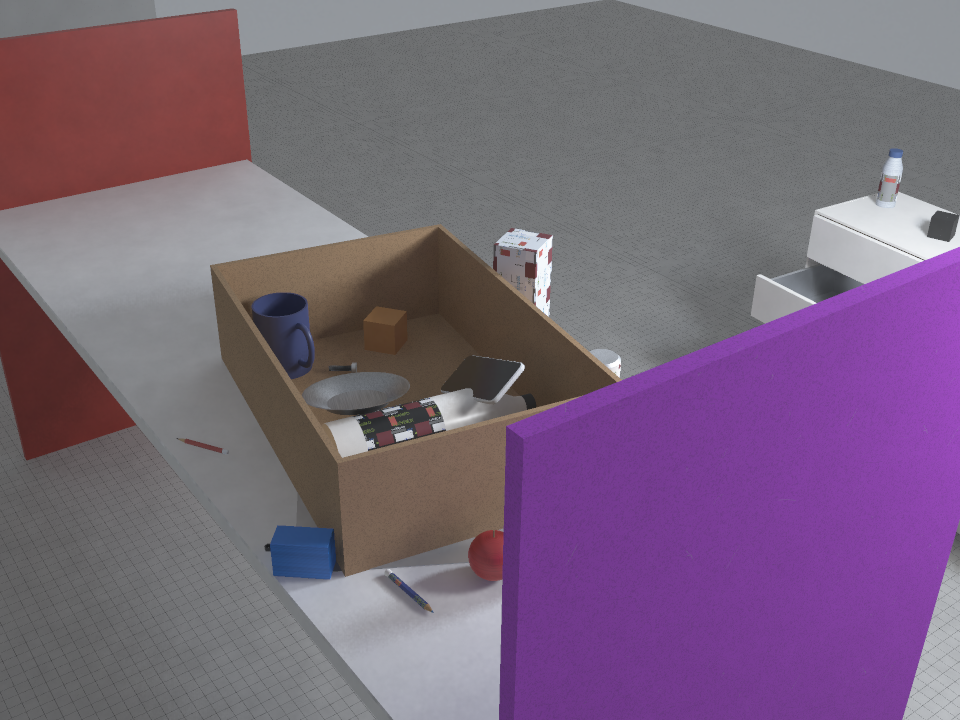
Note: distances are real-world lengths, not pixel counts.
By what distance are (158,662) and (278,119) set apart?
133.56 inches

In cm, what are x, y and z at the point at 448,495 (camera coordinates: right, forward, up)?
(-3.9, 135.5, -16.9)

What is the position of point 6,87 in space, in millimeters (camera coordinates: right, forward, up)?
(-984, 2263, 566)

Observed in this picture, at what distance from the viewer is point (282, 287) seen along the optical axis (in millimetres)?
1788

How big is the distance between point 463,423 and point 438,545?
0.652 ft

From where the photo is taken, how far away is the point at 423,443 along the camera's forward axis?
4.263 ft

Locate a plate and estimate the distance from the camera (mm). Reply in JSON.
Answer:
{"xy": [356, 392], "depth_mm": 1573}

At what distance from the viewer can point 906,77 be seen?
5725 millimetres

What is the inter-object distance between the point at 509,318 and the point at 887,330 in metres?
0.766

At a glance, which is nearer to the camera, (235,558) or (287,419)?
(287,419)

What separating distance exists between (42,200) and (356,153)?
230.3 cm

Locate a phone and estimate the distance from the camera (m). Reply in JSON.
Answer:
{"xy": [484, 378], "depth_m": 1.556}

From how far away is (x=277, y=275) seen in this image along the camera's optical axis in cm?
177.4

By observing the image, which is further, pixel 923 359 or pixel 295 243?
pixel 295 243

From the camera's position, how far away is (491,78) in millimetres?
5634

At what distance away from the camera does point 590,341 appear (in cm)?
318.6

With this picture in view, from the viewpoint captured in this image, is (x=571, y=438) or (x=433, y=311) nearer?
(x=571, y=438)

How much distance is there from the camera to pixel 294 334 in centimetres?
171.1

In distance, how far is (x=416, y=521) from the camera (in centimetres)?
135.1
